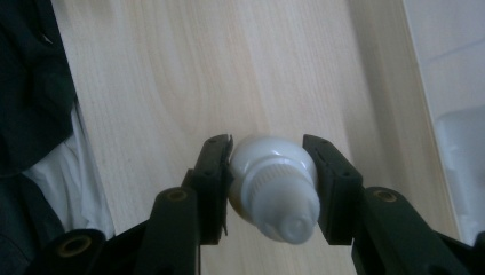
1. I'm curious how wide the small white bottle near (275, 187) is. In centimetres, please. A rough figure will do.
3
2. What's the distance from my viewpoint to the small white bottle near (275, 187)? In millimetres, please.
70
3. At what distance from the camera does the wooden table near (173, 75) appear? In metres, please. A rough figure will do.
0.15
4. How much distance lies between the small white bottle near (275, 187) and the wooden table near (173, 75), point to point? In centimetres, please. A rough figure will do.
11
